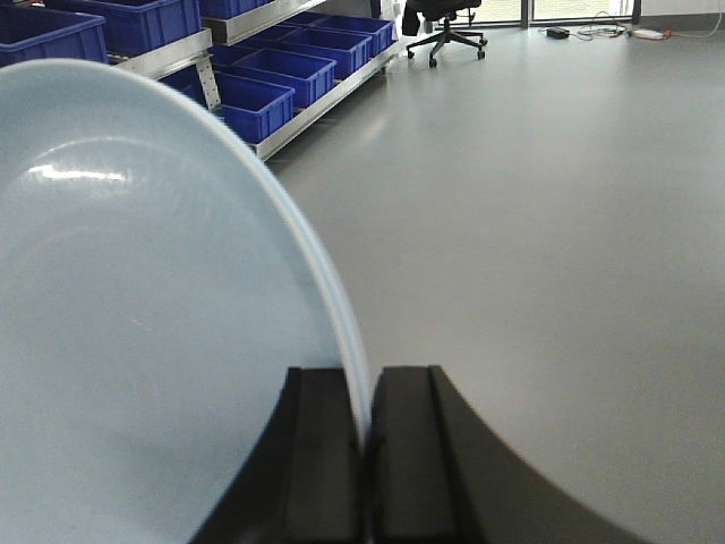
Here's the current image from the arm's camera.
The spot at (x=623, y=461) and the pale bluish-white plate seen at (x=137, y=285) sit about 1.276 m from each other.
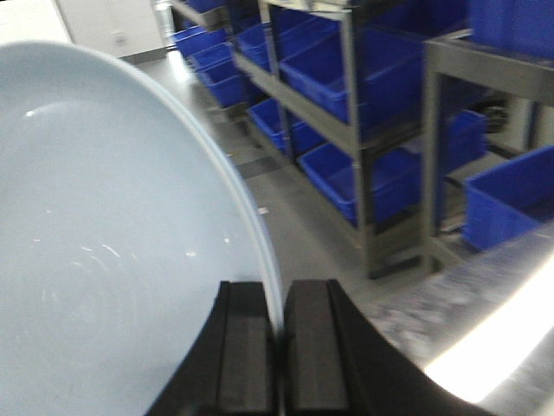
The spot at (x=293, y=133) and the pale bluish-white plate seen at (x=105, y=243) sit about 1.895 m from each other.
